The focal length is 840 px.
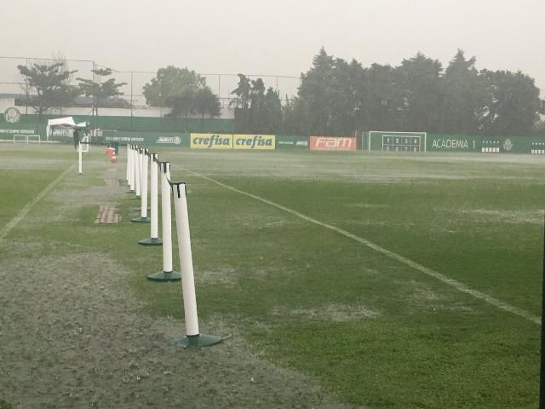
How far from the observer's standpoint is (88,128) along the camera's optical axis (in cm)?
5450

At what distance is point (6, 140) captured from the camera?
79.1 m

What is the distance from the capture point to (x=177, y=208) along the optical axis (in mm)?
6043

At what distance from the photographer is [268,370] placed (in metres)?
5.15

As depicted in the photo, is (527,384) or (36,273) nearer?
(527,384)

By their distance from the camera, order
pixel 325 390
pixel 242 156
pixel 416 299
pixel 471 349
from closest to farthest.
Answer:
pixel 325 390 < pixel 471 349 < pixel 416 299 < pixel 242 156

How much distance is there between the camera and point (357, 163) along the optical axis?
145 feet

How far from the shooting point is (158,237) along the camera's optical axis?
1150cm

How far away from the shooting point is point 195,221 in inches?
542

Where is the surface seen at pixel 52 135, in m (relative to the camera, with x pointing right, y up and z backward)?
(-20.45, 6.44, -78.12)

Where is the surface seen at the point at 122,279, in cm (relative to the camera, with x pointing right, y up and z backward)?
(-149, -74, -834)

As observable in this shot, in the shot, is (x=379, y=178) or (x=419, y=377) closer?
(x=419, y=377)

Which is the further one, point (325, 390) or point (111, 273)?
point (111, 273)

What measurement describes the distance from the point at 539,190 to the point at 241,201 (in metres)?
9.69

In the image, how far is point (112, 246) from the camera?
35.1ft

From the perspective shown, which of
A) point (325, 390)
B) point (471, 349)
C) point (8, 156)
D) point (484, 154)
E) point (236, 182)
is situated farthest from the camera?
point (484, 154)

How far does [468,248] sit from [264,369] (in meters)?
6.03

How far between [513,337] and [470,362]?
0.80 m

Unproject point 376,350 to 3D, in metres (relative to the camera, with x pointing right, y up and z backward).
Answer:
(0.69, -0.96, -5.56)

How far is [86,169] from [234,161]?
499 inches

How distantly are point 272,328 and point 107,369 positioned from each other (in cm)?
149

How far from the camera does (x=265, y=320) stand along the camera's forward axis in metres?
6.52

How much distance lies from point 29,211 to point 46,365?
33.9ft
